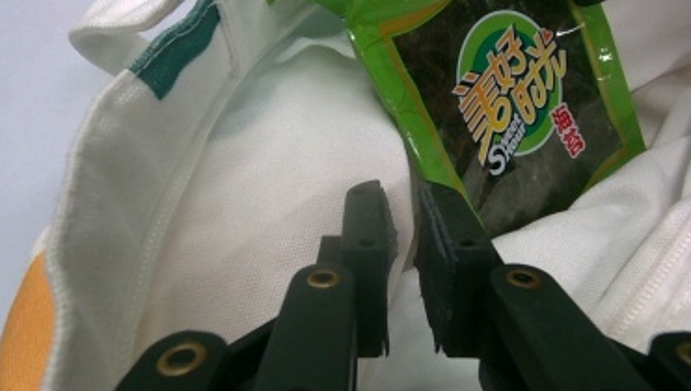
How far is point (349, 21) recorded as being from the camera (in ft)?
0.381

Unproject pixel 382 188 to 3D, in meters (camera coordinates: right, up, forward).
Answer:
(0.009, 0.002, 0.098)

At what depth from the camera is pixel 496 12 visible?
14.0cm

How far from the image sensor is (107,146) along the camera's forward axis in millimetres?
90

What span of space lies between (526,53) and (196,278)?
0.447 feet

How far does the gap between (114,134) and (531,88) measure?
0.450ft

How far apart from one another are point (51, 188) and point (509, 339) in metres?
0.199

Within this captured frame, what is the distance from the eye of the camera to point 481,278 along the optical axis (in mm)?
73

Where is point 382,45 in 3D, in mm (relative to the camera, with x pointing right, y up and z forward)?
(11, 45, 121)

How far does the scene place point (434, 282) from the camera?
0.269 ft

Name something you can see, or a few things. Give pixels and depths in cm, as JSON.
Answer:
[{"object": "white fabric", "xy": [246, 181], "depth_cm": 11.9}, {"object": "packet", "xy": [514, 107], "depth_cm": 14.6}]

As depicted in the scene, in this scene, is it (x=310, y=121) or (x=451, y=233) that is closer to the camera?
(x=451, y=233)

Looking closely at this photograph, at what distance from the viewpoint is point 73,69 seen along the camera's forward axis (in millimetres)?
213

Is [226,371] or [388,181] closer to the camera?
[226,371]

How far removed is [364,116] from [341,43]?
0.121ft

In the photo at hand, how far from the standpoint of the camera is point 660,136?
170 millimetres

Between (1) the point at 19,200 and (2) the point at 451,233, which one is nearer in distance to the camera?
(2) the point at 451,233

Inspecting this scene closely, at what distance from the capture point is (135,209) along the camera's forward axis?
0.101 metres
